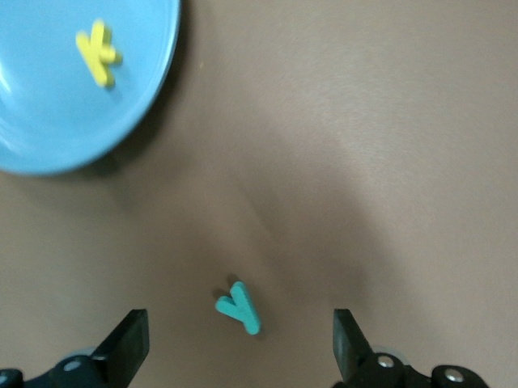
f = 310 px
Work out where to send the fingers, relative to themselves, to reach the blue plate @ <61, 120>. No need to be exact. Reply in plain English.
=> To get to the blue plate @ <61, 120>: 0.12 metres left, 0.11 metres up and 0.05 metres forward.
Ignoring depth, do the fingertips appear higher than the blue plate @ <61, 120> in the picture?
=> No.
